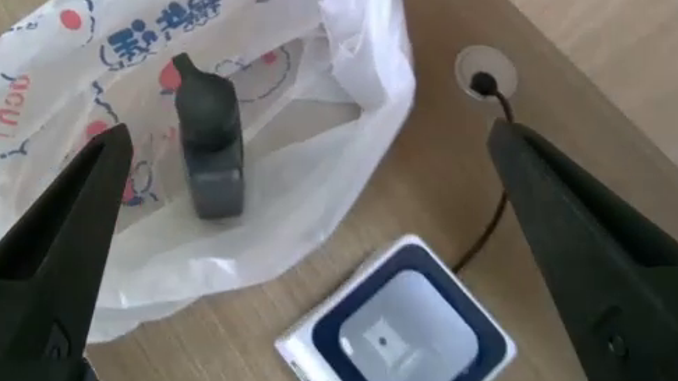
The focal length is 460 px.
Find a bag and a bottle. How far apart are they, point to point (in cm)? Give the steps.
Bag: pixel (36, 92), depth ≈ 29.1 cm
Bottle: pixel (207, 148), depth ≈ 26.3 cm
Offset across the image ≈ 12.0 cm
Depth offset = 29.1 - 26.3 = 2.8 cm
Total distance = √(offset across the image² + depth offset²) = √(12.0² + 2.8²) = 12.3 cm
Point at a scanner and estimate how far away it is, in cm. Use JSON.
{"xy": [399, 337], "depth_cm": 27.1}
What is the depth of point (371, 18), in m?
0.318
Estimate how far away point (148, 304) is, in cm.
26.7
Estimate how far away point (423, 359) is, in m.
0.267
